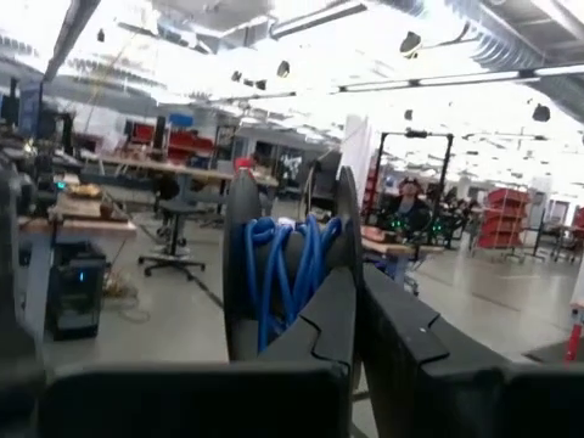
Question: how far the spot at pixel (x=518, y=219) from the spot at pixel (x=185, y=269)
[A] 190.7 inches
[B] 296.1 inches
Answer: [A]

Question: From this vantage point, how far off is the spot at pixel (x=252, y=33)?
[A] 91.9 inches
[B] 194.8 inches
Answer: [B]

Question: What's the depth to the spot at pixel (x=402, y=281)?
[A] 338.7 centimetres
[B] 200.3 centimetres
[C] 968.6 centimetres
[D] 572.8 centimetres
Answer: [A]

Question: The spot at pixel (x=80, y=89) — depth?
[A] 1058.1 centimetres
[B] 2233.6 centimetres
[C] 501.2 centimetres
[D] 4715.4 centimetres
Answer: [C]

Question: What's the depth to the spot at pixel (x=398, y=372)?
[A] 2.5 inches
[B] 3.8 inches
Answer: [A]

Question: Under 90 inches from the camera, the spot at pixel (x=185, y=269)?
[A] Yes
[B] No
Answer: [B]

